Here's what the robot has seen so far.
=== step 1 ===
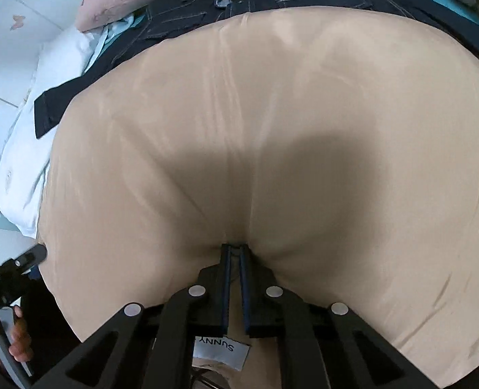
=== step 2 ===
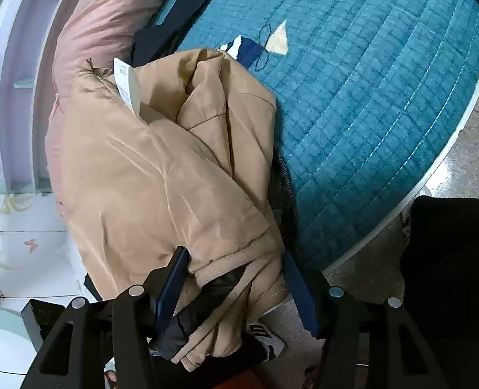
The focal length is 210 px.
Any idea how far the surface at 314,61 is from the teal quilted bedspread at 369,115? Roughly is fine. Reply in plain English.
I get 55 millimetres.
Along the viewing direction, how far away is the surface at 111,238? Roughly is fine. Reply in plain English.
That's 132 millimetres.
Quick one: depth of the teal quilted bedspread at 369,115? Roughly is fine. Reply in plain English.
The camera is 97 millimetres from the teal quilted bedspread at 369,115.
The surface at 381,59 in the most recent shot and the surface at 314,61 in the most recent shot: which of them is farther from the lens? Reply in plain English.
That's the surface at 314,61 in the most recent shot.
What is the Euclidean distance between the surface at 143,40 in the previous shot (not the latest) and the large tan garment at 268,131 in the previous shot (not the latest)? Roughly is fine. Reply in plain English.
Just about 306 millimetres.
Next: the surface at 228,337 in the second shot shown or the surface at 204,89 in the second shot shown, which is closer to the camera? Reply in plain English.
The surface at 228,337 in the second shot shown, by the look of it.
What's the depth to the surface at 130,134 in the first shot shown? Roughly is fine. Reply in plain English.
Somewhere near 141 millimetres.
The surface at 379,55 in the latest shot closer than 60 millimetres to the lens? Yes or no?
No.
